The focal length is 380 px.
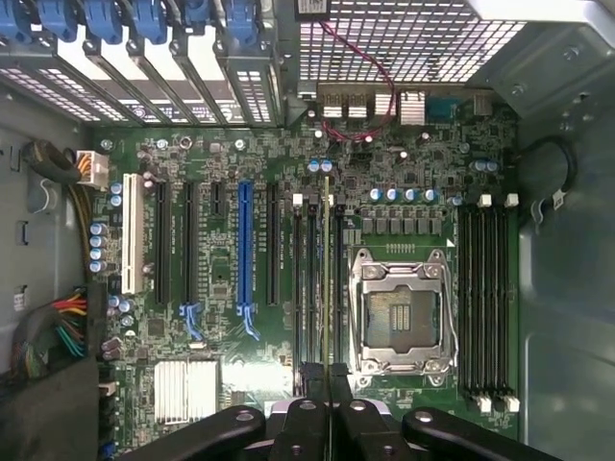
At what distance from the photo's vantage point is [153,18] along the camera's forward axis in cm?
16.3

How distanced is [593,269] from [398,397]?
0.509 feet

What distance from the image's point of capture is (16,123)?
0.707 ft

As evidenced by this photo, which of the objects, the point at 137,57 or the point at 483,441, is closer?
the point at 483,441

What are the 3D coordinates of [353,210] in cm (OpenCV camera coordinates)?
(3.5, -1.8, 28.4)

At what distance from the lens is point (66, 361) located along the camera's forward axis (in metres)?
0.236

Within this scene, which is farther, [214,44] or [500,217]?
[500,217]

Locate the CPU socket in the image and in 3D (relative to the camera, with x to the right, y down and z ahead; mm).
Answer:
(400,312), at (69, 58, 281)

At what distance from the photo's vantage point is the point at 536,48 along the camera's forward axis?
0.618 ft

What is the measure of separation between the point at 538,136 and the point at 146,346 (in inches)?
12.52

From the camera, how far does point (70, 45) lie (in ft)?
0.576

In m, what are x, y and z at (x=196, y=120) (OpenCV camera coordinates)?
(-0.079, -0.082, 0.271)

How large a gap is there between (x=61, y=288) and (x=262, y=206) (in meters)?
0.149

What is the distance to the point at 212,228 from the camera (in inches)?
11.11

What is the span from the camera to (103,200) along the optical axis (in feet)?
0.918

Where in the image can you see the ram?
(327, 279)

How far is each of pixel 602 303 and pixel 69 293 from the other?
0.332m

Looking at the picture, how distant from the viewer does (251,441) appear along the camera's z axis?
0.288 ft

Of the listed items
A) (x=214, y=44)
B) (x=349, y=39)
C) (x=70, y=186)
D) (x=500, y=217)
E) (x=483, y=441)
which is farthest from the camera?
(x=500, y=217)
